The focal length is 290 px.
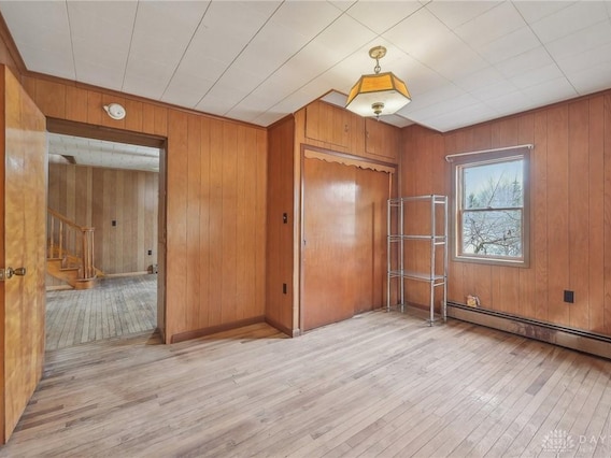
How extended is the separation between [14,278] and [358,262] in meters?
3.20

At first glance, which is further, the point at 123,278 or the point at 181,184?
the point at 123,278

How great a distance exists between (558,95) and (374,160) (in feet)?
6.47

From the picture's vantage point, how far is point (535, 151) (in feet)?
9.84

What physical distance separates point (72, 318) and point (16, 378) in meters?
2.45

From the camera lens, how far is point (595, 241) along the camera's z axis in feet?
8.62

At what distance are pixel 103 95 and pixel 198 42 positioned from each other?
1.32 m

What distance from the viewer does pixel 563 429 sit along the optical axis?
1.68 metres

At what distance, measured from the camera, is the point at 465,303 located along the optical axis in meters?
3.58

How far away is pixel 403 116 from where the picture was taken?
3.30 metres

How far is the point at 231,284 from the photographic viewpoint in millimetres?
3421

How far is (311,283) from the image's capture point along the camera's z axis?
10.9ft

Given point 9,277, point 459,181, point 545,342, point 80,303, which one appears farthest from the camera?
point 80,303

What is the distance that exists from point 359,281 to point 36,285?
3.18 metres

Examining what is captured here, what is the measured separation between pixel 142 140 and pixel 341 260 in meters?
2.57

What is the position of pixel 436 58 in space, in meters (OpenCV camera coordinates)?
(0.98, -1.27, 2.13)

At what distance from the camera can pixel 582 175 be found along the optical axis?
2.70 m

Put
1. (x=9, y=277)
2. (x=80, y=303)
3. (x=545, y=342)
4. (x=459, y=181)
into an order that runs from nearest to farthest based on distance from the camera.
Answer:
(x=9, y=277), (x=545, y=342), (x=459, y=181), (x=80, y=303)

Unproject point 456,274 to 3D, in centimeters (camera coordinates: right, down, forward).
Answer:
(198, 60, 369)

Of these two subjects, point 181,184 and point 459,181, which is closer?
point 181,184

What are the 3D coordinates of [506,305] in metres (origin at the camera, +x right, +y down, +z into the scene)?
(2.30, 0.88, 3.22)

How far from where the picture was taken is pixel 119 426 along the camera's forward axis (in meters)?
1.80

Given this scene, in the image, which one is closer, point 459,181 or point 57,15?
point 57,15
